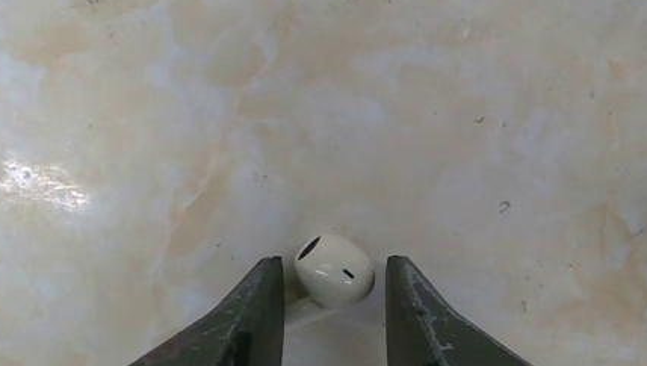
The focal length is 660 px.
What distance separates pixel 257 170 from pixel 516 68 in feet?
0.208

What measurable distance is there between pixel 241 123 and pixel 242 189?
0.049 feet

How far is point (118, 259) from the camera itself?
0.146m

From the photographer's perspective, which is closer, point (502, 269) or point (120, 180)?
point (120, 180)

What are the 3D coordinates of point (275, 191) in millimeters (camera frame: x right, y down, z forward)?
(-11, 2, 147)

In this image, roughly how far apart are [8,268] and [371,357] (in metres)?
0.086

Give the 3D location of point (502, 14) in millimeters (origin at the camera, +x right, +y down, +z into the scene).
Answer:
(40, -38, 144)

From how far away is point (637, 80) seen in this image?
0.154 m

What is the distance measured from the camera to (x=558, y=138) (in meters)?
0.155

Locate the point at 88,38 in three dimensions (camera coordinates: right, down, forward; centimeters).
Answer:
(-4.7, -2.9, 13.3)

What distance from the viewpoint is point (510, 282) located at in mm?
164

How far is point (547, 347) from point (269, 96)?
99mm

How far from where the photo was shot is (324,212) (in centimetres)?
15.1

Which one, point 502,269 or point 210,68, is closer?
point 210,68

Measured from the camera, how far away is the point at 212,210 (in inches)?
5.77

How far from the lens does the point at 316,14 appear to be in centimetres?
13.8

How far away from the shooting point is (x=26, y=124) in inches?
5.34

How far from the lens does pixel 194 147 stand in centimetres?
14.2

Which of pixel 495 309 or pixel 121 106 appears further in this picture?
pixel 495 309

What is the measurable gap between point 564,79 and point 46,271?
0.410ft
